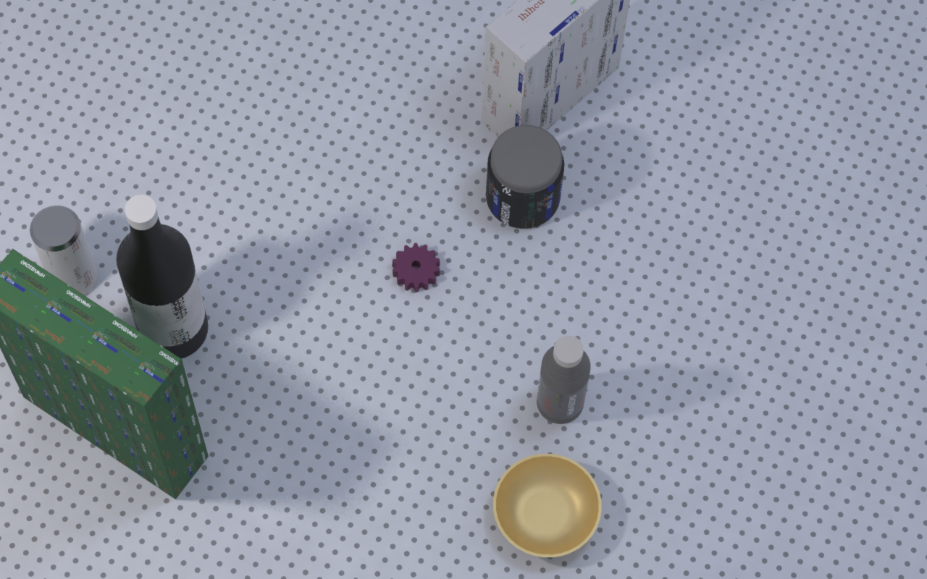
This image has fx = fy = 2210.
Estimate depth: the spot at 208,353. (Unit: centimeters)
239 centimetres
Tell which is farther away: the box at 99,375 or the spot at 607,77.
the spot at 607,77
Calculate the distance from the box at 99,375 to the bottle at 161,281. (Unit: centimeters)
16 centimetres
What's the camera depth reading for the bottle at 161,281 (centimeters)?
221 centimetres
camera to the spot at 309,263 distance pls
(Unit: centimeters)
243 centimetres
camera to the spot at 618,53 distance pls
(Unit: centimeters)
250 centimetres
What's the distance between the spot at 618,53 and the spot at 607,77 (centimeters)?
4 centimetres
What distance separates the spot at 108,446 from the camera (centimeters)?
231 centimetres
